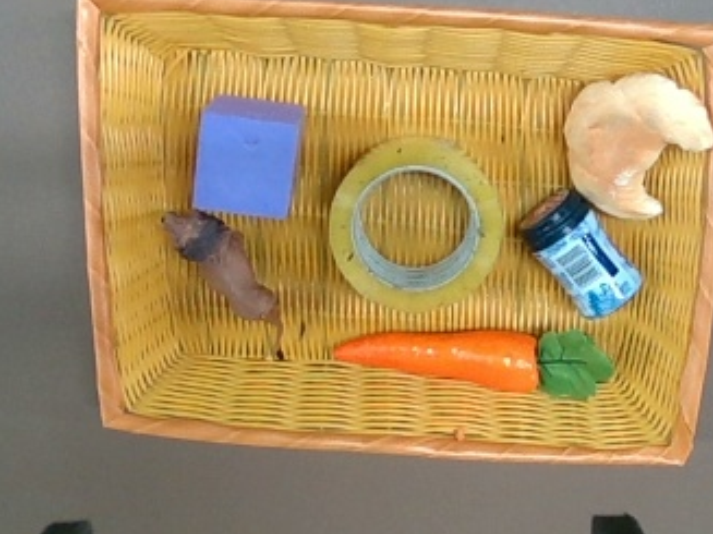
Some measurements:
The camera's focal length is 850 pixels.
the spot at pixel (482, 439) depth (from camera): 0.565 metres.
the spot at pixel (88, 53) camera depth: 0.501 metres.
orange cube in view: No.
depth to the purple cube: 0.522 metres.
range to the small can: 0.539 metres.
